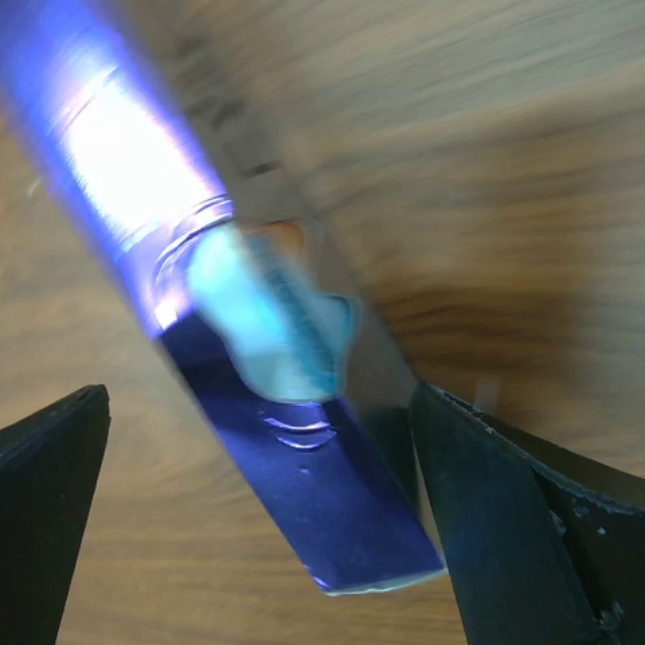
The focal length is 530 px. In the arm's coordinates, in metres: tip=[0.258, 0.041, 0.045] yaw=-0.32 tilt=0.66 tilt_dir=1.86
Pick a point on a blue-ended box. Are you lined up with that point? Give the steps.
Blue-ended box: pixel (120, 100)
Where the gripper would land if it went straight down: (258, 394)
Offset right in the image ≈ -0.025 m
Offset up in the image ≈ 0.076 m
Image right, in the arm's axes = (cos(yaw), sin(yaw)) = (cos(-0.32), sin(-0.32)) = (0.949, -0.315)
Image up, in the arm's axes = (-sin(yaw), cos(yaw)) = (0.315, 0.949)
Move = offset right × image right + offset up × image up = -0.025 × (0.949, -0.315) + 0.076 × (0.315, 0.949) = (0.000, 0.080) m
Goal = tip + move = (0.258, 0.041) + (0.000, 0.080) = (0.258, 0.121) m
Distance to move = √(0.000² + 0.080²) = 0.080 m
Lined up (within 0.02 m)? 0.080 ≥ 0.02, so no
